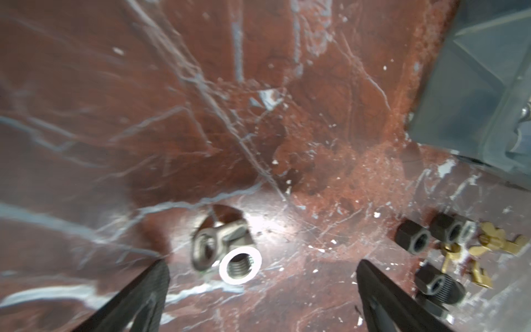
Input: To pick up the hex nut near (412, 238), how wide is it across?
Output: 1 in
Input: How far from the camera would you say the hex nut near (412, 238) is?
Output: 6 in
